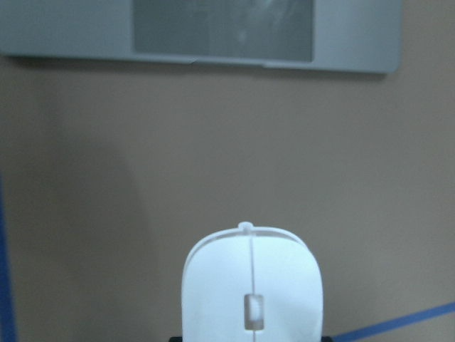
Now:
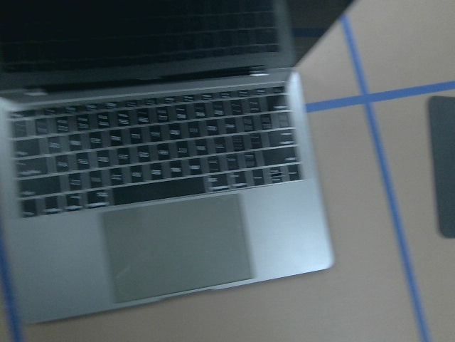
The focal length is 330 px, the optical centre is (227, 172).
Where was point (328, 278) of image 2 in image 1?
[390, 87]
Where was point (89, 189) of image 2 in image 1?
out of view
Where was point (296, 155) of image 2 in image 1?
out of view
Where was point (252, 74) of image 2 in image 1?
out of view
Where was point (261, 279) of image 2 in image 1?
[320, 66]
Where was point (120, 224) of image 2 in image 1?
out of view
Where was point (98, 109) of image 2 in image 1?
out of view
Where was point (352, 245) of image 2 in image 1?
[420, 55]
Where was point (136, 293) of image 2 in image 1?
[166, 46]
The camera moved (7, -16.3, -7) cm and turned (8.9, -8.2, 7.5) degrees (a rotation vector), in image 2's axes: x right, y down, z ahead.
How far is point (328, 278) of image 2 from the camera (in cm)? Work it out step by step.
Same point in image 1: (390, 87)
Lens distortion: small
With the camera's turn undone = (390, 87) rotated by (-8.9, 8.2, -7.5) degrees = (436, 111)
Disparity in y = 111 − 278 = -167 px
Pixels from centre = 111 − 172 = -61 px
Depth = (focal length × move down − pixels from centre × move ahead) ÷ disparity = (330 × (-16.3) − (-61) × (-7)) ÷ (-167) = (-5379 − 427) ÷ (-167) = -5806 ÷ (-167) = 34.8 cm
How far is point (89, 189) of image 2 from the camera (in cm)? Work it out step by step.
Same point in image 1: out of view, so can't triangulate
Depth by eye ≈ 31.7 cm
